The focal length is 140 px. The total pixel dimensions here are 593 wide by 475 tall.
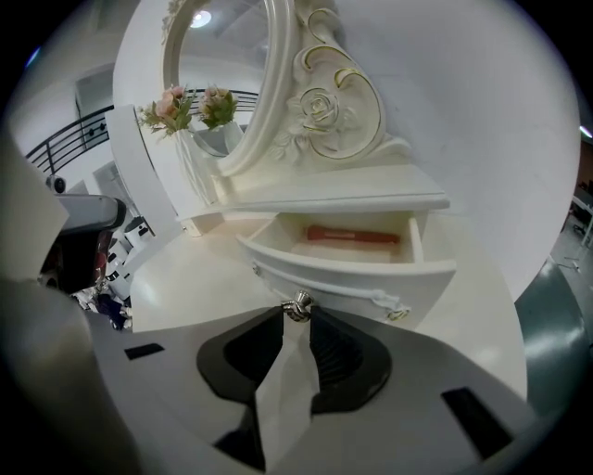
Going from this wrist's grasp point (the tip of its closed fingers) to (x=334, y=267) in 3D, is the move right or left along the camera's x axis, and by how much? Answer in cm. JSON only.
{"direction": "right", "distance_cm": 3.2}

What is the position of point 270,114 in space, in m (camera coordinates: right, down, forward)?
(-0.046, -0.211, 0.189)

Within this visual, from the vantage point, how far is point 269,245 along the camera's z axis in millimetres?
157

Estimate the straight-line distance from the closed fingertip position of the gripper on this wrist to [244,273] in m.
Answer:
0.14

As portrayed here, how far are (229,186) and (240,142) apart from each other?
14.9 cm

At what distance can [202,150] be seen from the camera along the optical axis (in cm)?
34.3

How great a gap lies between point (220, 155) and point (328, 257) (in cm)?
43.5

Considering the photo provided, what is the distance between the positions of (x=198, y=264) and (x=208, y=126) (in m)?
0.43

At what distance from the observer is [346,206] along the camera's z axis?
10.4 cm

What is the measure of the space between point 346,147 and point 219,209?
9.85 inches

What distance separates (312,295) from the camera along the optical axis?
107mm

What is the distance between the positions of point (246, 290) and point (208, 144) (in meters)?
0.49

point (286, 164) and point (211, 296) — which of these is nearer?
point (211, 296)

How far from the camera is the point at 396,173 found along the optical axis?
0.14 m

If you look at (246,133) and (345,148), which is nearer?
(345,148)

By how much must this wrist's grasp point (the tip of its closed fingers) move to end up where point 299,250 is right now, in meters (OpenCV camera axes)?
(0.010, -0.038, 0.082)

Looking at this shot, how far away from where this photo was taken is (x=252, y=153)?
0.837 feet

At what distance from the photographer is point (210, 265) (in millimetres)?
264

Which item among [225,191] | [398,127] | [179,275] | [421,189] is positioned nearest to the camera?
[421,189]

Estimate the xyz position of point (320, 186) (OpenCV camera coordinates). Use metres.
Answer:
(0.027, -0.061, 0.157)

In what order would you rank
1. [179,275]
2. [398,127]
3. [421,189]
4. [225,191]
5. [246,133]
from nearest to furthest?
[421,189] → [398,127] → [246,133] → [179,275] → [225,191]

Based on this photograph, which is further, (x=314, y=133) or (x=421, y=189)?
(x=314, y=133)

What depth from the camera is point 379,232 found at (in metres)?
0.15

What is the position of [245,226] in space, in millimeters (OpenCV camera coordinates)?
(-145, -34, 374)

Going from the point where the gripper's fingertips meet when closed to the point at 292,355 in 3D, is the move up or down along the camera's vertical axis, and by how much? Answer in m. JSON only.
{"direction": "down", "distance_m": 0.054}

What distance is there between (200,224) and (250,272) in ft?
1.10

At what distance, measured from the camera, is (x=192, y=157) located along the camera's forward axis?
264 mm
